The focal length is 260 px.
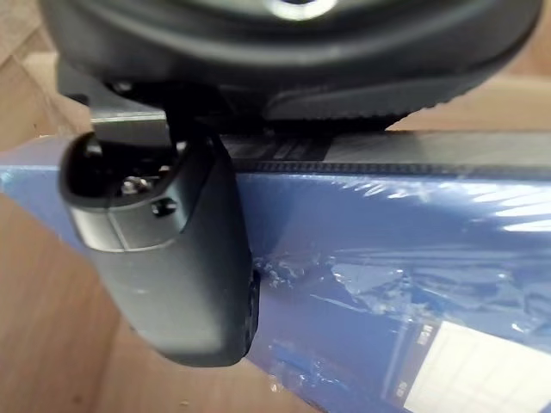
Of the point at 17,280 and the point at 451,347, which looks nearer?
the point at 451,347

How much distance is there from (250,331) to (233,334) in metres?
0.01

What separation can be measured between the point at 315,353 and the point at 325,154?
0.10 m

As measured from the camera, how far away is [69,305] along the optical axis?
0.35 meters

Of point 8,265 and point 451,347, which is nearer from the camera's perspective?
point 451,347

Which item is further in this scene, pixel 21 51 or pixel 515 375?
pixel 21 51

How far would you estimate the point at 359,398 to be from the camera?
142 millimetres

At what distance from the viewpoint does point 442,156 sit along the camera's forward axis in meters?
0.06

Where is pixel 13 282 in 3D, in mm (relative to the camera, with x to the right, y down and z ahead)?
(-295, 80, 279)

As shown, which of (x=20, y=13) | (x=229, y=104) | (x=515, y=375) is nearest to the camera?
(x=229, y=104)

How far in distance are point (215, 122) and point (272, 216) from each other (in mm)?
33

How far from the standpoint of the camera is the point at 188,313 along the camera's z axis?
63 millimetres

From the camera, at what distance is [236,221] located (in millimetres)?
66

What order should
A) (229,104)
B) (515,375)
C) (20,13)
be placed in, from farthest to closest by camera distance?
(20,13) → (515,375) → (229,104)

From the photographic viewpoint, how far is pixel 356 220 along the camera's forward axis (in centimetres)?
6.8

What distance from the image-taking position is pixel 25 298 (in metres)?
0.29

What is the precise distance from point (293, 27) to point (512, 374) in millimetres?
121

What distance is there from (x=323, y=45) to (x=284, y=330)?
11.5 centimetres

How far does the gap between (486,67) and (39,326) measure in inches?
17.89

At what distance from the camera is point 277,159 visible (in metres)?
0.07

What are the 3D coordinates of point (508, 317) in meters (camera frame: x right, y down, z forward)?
(0.063, 0.030, 0.071)

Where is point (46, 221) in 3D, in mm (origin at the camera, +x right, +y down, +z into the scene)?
(-101, 5, 110)

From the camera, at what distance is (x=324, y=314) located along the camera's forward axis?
0.10 metres
